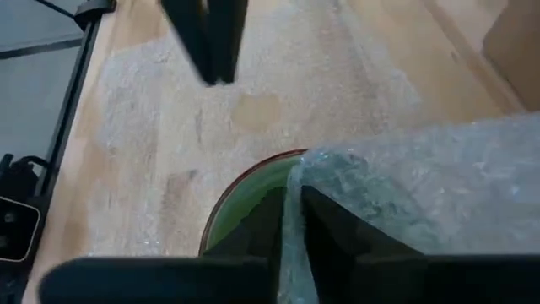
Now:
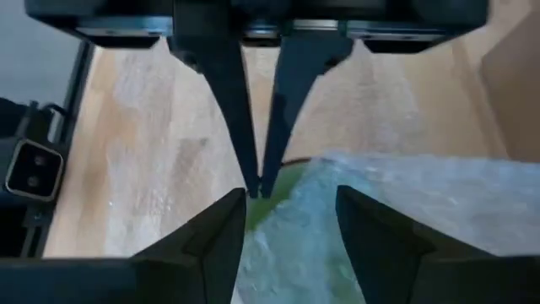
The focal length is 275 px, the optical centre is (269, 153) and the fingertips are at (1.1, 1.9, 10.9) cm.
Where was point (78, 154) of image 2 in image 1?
[58, 206]
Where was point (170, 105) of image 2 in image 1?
[155, 143]
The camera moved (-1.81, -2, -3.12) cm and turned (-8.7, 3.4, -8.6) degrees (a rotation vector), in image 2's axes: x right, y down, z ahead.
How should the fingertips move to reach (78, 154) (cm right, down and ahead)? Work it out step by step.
Same point in image 1: (58, 206)
Lens distortion: small
Without the rotation = (58, 206) rotated by (8.7, -3.4, 8.6) degrees = (30, 131)
Disparity in x = 30 − 78 = -48 px
Pixels from centre = 30 − 269 = -239 px
Depth = (focal length × move right − pixels from centre × move ahead) / disparity = (275 × (-1.81) − (-239) × (-3.12)) / (-48) = (-497.75 − 745.68) / (-48) = -1243.43 / (-48) = 25.9 cm
Right of the camera ≈ -18.3 cm
Down from the camera ≈ 0.2 cm
From the fingertips = (right, down, depth) − fingertips = (-18.3, 0.2, 25.9) − (1.1, 1.9, 10.9) = (-19.4, -1.7, 15.0) cm
Would the fingertips close on that exact spot? no
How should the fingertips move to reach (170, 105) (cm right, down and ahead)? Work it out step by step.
Same point in image 1: (155, 143)
Lens distortion: small
Without the rotation = (155, 143) rotated by (8.7, -3.4, 8.6) degrees = (139, 81)
Disparity in x = 139 − 170 = -31 px
Pixels from centre = 139 − 269 = -130 px
Depth = (focal length × move right − pixels from centre × move ahead) / disparity = (275 × (-1.81) − (-130) × (-3.12)) / (-31) = (-497.75 − 405.6) / (-31) = -903.35 / (-31) = 29.1 cm
Right of the camera = (x − centre x) × depth / focal length = (170 − 269) × 29.1 / 275 = -10.5 cm
Down from the camera = (y − centre y) × depth / focal length = (105 − 153) × 29.1 / 275 = -5.1 cm
From the fingertips = (right, down, depth) − fingertips = (-10.5, -5.1, 29.1) − (1.1, 1.9, 10.9) = (-11.6, -7.0, 18.2) cm
Would the fingertips close on that exact spot? no
